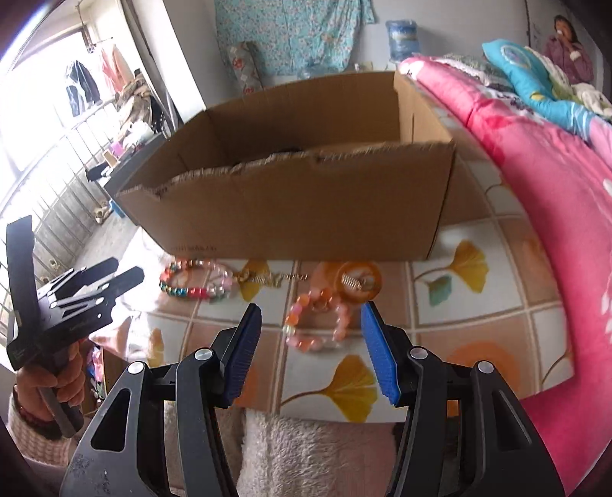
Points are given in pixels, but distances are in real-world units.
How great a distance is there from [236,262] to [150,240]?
0.632ft

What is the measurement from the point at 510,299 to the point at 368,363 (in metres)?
0.128

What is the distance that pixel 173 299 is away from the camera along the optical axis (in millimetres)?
227

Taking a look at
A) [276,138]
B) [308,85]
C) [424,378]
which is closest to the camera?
[424,378]

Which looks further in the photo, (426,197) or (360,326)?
(360,326)

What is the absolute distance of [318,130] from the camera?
0.322 meters

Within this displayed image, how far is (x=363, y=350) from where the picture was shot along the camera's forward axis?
159 mm

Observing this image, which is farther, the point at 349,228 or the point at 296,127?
the point at 296,127

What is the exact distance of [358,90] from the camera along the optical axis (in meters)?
0.260

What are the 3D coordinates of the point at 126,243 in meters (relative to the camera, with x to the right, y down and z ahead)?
(-1.252, -0.051, 1.212)

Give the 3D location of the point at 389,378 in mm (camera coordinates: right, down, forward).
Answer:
(26, 44, 69)

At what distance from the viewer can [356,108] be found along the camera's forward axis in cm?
28.4

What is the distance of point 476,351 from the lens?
0.130 meters

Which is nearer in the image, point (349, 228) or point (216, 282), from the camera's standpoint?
point (349, 228)

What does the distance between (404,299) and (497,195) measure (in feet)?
0.538

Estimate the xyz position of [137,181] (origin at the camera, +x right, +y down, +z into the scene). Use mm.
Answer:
(-200, -80, 204)

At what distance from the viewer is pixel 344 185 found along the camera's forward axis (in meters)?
0.144

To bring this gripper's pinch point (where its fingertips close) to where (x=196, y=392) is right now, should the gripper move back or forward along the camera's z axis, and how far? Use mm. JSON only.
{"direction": "back", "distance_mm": 76}

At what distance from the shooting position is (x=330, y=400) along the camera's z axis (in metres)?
0.141

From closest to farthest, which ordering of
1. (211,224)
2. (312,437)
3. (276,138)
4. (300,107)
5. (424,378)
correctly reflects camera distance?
(424,378), (312,437), (211,224), (300,107), (276,138)

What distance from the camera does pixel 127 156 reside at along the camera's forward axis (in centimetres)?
111.6

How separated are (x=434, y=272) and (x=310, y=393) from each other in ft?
0.454

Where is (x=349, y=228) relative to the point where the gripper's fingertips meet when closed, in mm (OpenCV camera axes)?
(26, -54, 48)

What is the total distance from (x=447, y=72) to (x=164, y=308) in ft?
2.630

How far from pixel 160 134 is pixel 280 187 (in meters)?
1.637

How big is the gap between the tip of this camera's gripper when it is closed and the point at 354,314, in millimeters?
60

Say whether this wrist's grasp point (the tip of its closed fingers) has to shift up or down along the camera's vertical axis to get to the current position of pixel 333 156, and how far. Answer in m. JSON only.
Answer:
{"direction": "up", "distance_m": 0.090}
